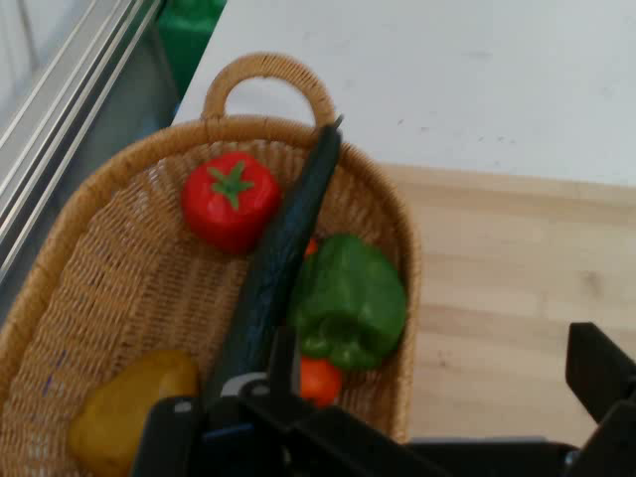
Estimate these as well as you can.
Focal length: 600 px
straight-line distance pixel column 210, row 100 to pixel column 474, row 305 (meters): 0.263
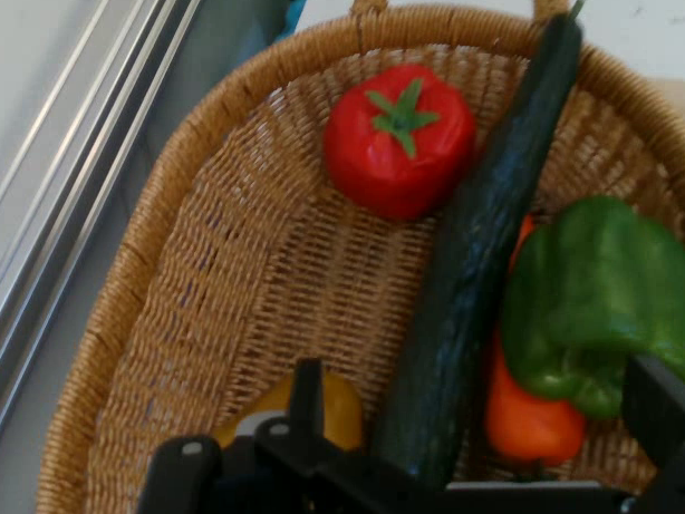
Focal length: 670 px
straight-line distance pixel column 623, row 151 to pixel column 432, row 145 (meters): 0.096
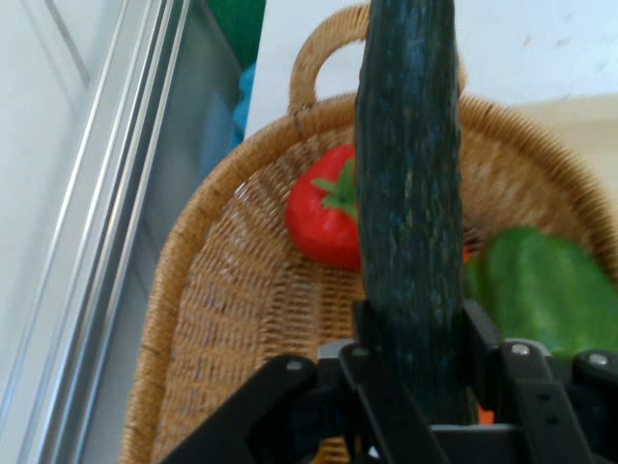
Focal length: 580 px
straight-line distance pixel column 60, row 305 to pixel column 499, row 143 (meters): 0.366
